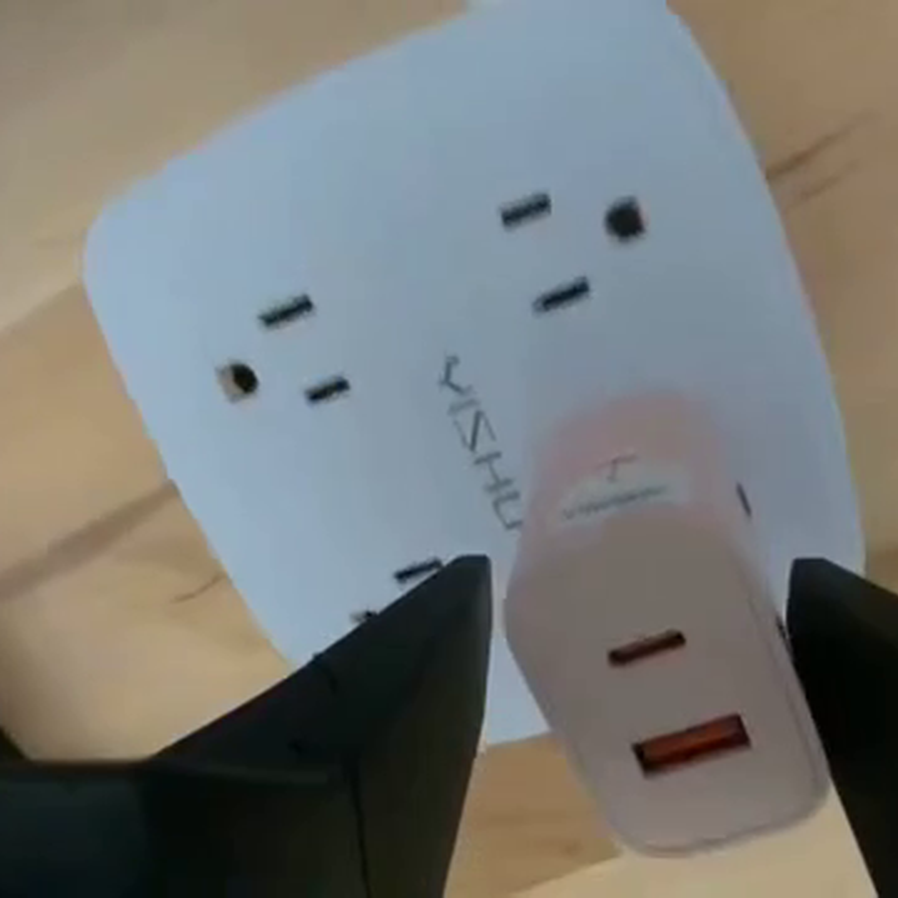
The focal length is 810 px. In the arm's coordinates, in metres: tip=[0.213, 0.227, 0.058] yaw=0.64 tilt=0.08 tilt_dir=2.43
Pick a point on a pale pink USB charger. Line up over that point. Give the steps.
Pale pink USB charger: at (639, 622)
Spot straight below the gripper: (647, 598)
Gap right in the image ≈ -0.002 m
Gap up in the image ≈ 0.009 m, ignoring height (the point only appears below the landing spot because of the viewpoint)
Image right, in the arm's axes = (cos(yaw), sin(yaw)) = (cos(0.64), sin(0.64)) = (0.802, 0.597)
Image up, in the arm's axes = (-sin(yaw), cos(yaw)) = (-0.597, 0.802)
Move = gap right * image right + gap up * image up = -0.002 * (0.802, 0.597) + 0.009 * (-0.597, 0.802) = (-0.007, 0.006) m
Goal = tip + move = (0.213, 0.227) + (-0.007, 0.006) = (0.206, 0.233) m
Length of the move = sqrt((-0.007)^2 + 0.006^2) = 0.009 m
Lined up already (within 0.02 m)? 0.009 < 0.02, so yes
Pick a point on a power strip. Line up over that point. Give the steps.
Power strip: at (392, 325)
Spot straight below the gripper: (647, 598)
Gap right in the image ≈ -0.036 m
Gap up in the image ≈ 0.035 m
Image right, in the arm's axes = (cos(yaw), sin(yaw)) = (cos(0.64), sin(0.64)) = (0.802, 0.597)
Image up, in the arm's axes = (-sin(yaw), cos(yaw)) = (-0.597, 0.802)
Move = gap right * image right + gap up * image up = -0.036 * (0.802, 0.597) + 0.035 * (-0.597, 0.802) = (-0.050, 0.007) m
Goal = tip + move = (0.213, 0.227) + (-0.050, 0.007) = (0.163, 0.234) m
Length of the move = sqrt((-0.050)^2 + 0.007^2) = 0.050 m
Lined up already (within 0.02 m)? 0.050 >= 0.02, so no
